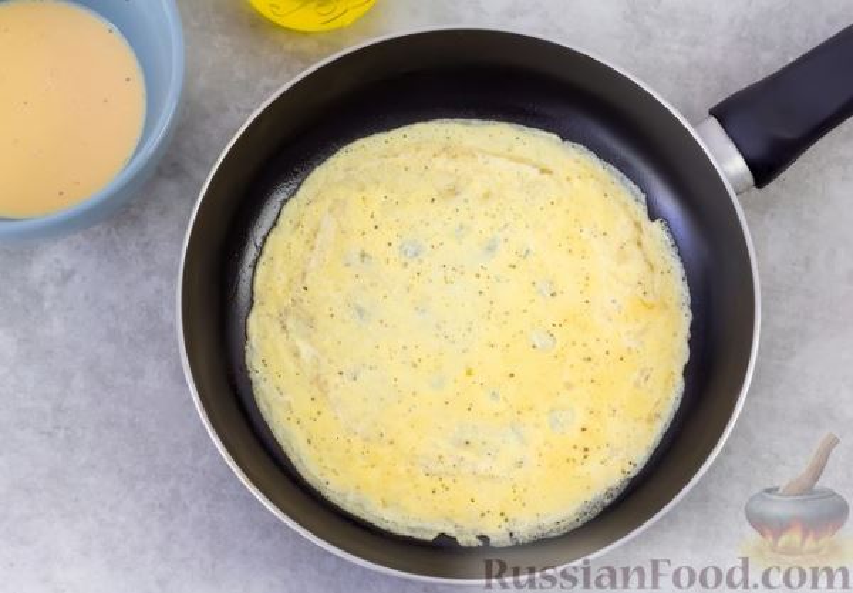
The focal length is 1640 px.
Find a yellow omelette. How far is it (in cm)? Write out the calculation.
Position in the image: (468, 333)
Endpoints: (255, 299), (681, 363)
Apparent size = √((681 − 255)² + (363 − 299)²) = 431 px
Real size ≈ 18.0 cm
Distance = focal length × real size ÷ apparent size = 1640 × 18.0 ÷ 431 = 68.5 cm
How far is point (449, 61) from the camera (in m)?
0.691
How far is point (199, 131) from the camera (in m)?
0.702
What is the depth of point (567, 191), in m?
0.694
